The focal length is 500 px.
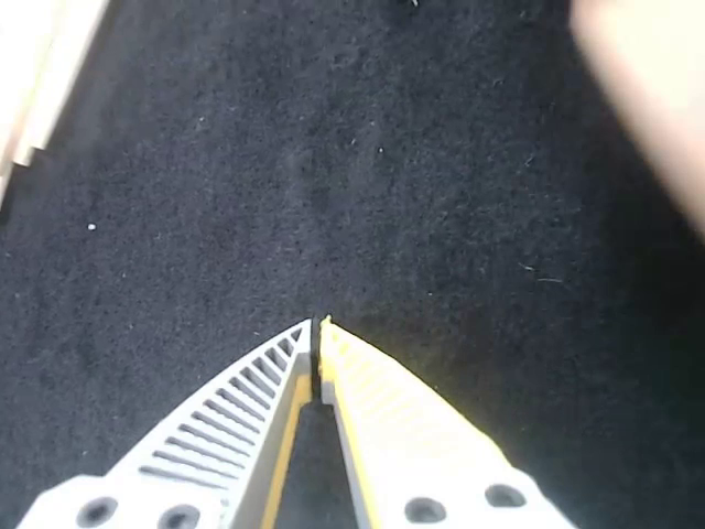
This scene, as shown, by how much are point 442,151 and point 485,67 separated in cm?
2.6

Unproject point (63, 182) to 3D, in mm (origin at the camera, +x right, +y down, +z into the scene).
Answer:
(-85, -23, 155)

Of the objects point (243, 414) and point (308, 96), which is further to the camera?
point (308, 96)

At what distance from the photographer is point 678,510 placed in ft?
0.410

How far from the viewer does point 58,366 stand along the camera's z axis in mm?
150

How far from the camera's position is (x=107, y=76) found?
0.510 ft

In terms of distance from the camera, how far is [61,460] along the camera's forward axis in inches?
5.83

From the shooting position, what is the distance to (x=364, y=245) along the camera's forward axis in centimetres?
14.0

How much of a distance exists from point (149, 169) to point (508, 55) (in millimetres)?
109

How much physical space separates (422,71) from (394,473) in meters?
0.108

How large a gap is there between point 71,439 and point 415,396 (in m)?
0.110

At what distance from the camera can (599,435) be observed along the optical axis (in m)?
0.129

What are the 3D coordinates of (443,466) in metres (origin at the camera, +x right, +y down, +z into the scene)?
(0.016, 0.033, 0.080)

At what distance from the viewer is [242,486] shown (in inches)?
3.12

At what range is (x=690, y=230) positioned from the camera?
5.08 inches

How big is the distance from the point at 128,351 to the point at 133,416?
0.019 metres

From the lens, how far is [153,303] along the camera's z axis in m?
0.148

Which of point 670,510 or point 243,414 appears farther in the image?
point 670,510

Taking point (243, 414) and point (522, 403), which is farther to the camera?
point (522, 403)

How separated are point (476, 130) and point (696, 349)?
8.0 cm

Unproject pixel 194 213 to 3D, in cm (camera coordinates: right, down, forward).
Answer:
(-4.3, -1.3, 14.8)
